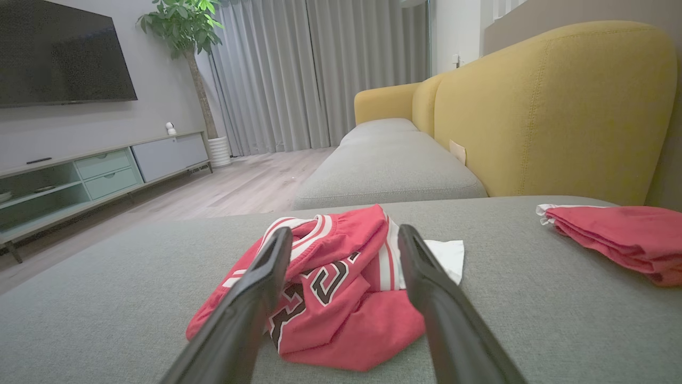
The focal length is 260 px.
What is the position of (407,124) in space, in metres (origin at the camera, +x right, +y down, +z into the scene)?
(0.551, -0.732, 2.169)

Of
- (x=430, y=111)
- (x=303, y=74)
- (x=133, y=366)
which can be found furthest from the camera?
(x=303, y=74)

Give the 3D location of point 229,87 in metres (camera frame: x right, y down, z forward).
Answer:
(-1.654, -1.867, 3.860)

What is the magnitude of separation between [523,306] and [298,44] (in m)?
4.11

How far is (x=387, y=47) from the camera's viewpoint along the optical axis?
339.2 centimetres

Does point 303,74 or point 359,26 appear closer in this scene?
point 359,26

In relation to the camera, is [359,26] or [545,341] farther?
[359,26]

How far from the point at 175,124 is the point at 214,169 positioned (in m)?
0.68

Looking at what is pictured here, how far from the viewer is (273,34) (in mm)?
3498

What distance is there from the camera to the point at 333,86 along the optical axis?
12.040 ft

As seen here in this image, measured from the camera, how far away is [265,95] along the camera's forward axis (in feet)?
12.60

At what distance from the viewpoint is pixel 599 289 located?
0.801ft

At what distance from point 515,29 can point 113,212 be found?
299.1 cm

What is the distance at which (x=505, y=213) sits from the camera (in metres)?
0.41

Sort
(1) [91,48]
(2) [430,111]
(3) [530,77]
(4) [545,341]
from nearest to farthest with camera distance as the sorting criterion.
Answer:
(4) [545,341], (3) [530,77], (2) [430,111], (1) [91,48]

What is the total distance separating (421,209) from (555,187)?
35.9cm

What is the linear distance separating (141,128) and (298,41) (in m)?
2.23

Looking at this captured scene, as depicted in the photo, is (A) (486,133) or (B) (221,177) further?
(B) (221,177)

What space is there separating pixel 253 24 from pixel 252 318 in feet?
14.55

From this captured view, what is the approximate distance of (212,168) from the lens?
342.4 centimetres

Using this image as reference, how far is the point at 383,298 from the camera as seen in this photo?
0.23 m

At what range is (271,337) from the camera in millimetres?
222

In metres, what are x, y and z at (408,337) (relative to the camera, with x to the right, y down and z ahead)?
(0.055, 0.101, 0.210)
